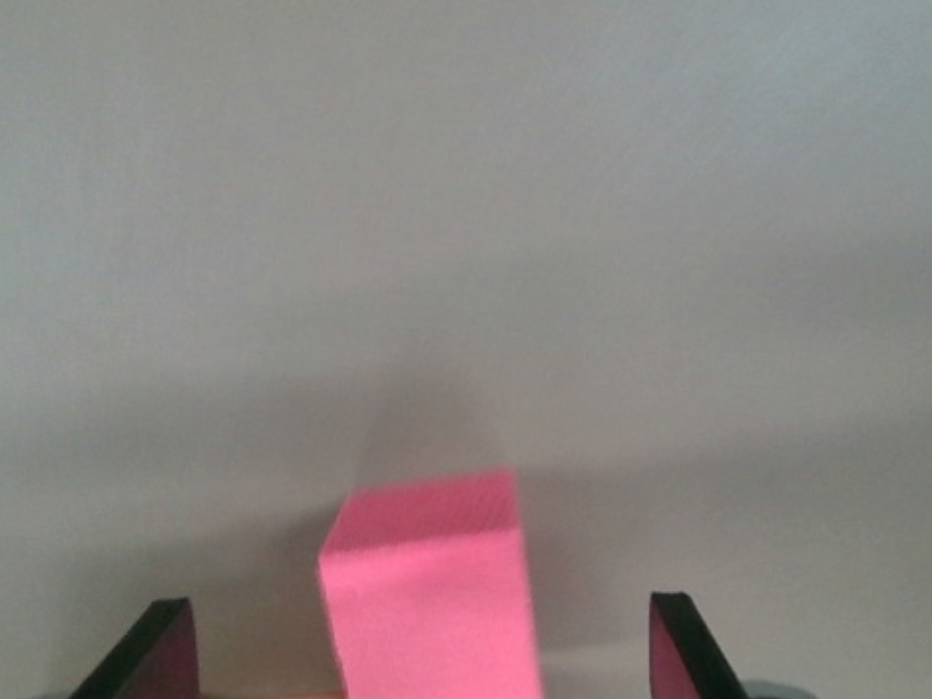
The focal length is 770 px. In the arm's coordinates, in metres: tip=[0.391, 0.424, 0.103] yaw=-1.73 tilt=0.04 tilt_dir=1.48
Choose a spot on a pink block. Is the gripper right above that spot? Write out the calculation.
Pink block: at (423, 566)
Spot straight below the gripper: (452, 463)
Gap right in the picture ≈ -0.005 m
Gap up in the picture ≈ -0.013 m
Picture right, in the arm's axes = (cos(yaw), sin(yaw)) = (cos(-1.73), sin(-1.73)) = (-0.159, -0.987)
Picture up, in the arm's axes = (-sin(yaw), cos(yaw)) = (0.987, -0.159)
Move = gap right × picture right + gap up × picture up = -0.005 × (-0.159, -0.987) + (-0.013) × (0.987, -0.159) = (-0.012, 0.007) m
New position = tip + move = (0.391, 0.424) + (-0.012, 0.007) = (0.379, 0.431) m
Distance to move = √((-0.012)² + 0.007²) = 0.014 m
Lined up (within 0.02 m)? 0.014 < 0.02, so yes
